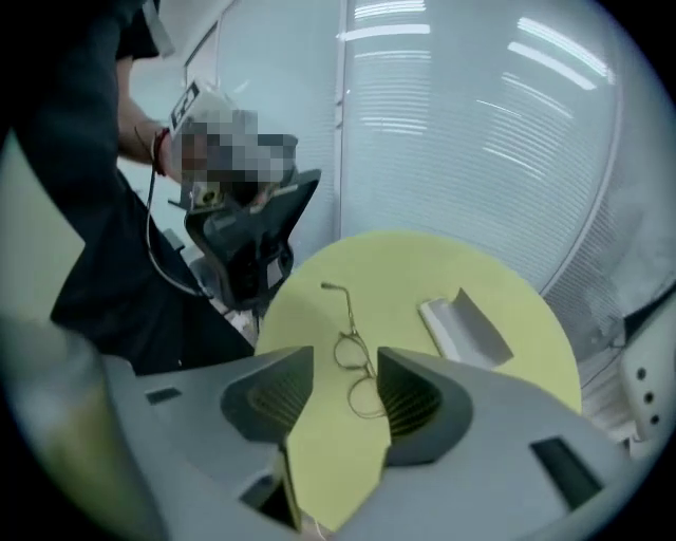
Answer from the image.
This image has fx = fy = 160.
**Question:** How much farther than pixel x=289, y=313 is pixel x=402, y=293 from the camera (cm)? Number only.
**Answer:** 5.0

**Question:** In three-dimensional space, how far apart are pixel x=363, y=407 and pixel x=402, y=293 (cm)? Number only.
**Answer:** 24.0

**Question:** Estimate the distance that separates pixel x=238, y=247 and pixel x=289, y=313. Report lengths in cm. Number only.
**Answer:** 39.7

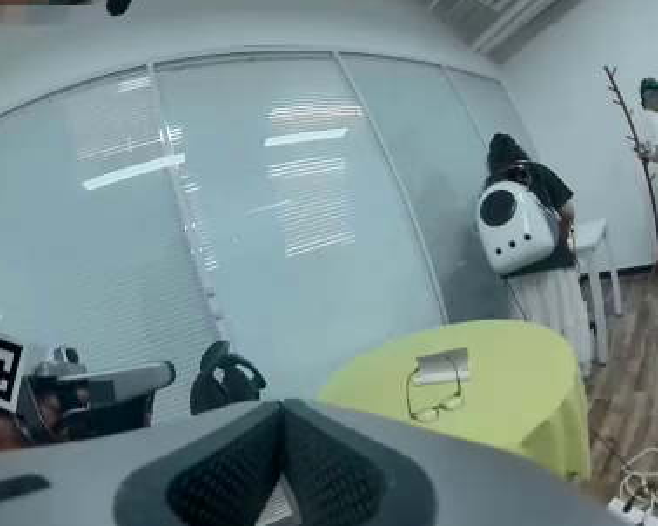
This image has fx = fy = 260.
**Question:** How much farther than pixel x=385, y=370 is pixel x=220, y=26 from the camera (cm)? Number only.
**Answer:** 20.7

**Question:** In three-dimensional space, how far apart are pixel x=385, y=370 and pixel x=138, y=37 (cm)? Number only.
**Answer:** 204.2

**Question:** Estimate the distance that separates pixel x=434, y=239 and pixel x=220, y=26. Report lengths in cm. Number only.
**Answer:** 173.7

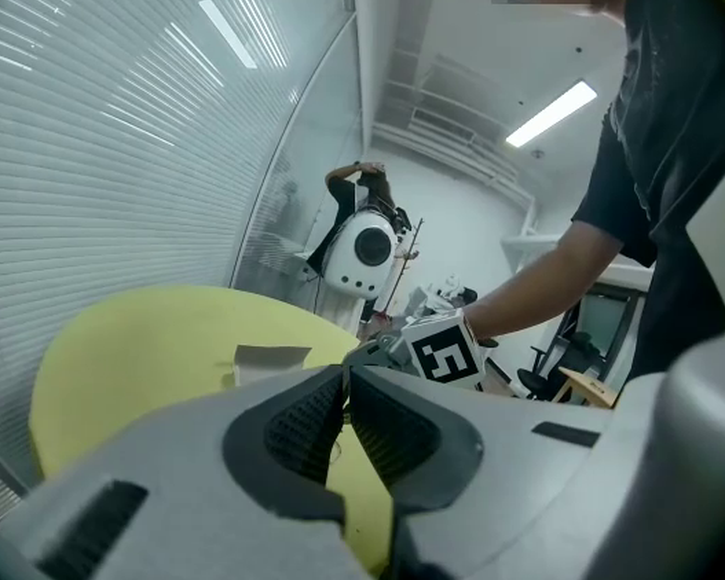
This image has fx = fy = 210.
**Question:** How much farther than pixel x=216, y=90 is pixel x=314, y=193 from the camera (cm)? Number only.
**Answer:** 121.1

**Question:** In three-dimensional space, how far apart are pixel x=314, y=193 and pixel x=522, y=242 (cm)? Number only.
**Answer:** 271.3

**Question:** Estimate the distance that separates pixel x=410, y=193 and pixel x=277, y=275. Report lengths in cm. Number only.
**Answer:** 226.3

